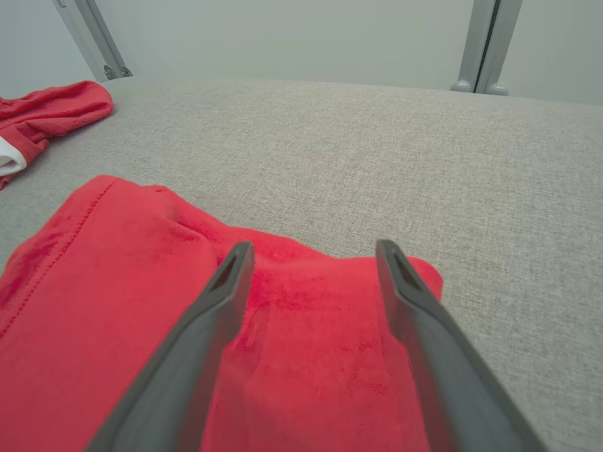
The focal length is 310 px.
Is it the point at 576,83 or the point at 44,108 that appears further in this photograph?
the point at 576,83

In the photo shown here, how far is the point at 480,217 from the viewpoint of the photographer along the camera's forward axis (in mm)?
189

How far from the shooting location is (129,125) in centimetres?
33.8

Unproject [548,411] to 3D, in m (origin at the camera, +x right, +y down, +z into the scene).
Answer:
(0.099, 0.075, 0.121)

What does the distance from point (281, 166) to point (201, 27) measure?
72.4 cm

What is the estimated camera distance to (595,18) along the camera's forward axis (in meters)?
0.47

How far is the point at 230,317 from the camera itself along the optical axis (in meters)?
0.08

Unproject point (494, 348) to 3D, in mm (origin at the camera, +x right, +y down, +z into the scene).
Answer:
(88, 56, 139)

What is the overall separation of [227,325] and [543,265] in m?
0.17

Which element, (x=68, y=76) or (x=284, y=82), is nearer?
(x=284, y=82)

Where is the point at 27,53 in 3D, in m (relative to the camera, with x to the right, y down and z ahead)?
(-0.641, -0.406, 0.696)

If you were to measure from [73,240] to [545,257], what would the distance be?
253 millimetres

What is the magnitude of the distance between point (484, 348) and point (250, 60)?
0.82m

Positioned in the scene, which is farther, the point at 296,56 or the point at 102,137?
the point at 296,56

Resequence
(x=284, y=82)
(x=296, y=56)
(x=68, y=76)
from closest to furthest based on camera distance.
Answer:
1. (x=284, y=82)
2. (x=296, y=56)
3. (x=68, y=76)

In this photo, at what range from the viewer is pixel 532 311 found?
147 millimetres

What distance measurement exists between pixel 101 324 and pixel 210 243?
6.0cm

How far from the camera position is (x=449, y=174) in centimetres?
21.9

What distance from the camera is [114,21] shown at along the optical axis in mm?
852

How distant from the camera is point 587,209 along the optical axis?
0.18 meters

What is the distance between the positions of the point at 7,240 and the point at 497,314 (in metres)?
0.34

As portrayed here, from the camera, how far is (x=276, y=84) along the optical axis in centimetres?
38.1

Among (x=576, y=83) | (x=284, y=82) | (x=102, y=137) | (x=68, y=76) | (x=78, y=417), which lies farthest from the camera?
(x=68, y=76)
